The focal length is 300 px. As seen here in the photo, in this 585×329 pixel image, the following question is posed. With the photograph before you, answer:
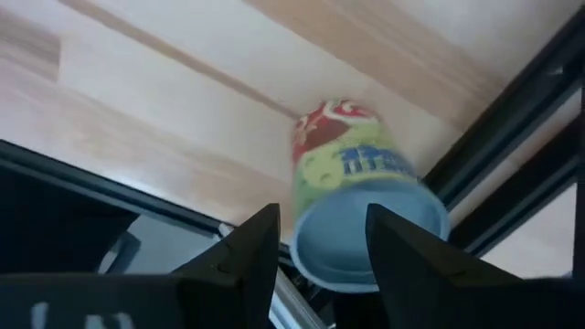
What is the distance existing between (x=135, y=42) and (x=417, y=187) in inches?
6.42

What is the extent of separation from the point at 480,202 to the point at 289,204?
0.136 metres

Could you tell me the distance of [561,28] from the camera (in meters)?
0.156

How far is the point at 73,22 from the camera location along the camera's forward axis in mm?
157

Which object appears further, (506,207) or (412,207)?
(506,207)

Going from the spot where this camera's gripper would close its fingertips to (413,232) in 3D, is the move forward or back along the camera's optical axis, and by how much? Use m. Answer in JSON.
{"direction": "back", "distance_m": 0.030}

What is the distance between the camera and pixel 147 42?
0.163 m

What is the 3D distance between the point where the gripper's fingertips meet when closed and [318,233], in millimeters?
22

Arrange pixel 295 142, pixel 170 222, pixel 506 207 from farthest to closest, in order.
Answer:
pixel 170 222 > pixel 506 207 > pixel 295 142

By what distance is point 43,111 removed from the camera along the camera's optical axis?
0.607 feet

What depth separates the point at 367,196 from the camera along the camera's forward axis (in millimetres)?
118

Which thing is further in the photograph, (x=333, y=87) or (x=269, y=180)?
(x=269, y=180)

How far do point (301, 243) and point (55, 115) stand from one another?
0.591 feet

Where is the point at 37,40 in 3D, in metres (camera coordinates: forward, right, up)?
(0.162, -0.143, 0.070)

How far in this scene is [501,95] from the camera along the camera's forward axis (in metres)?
0.176

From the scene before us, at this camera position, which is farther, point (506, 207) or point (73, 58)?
point (506, 207)

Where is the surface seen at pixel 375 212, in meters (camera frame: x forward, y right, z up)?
(0.095, 0.025, -0.015)

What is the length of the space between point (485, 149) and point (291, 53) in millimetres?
130

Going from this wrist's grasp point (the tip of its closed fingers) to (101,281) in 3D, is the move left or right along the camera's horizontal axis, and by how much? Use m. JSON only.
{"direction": "left", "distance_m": 0.033}

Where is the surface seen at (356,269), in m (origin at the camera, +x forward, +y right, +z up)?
(0.139, 0.028, -0.048)

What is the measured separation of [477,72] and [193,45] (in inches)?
6.39

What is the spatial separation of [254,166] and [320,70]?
7.9cm

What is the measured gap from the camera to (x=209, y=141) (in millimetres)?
196

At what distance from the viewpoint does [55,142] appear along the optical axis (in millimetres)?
197

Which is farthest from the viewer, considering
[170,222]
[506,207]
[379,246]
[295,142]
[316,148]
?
[170,222]

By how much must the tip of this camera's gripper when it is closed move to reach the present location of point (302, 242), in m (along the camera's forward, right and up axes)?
(0.014, -0.008, -0.013)

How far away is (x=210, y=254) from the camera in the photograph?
6.7cm
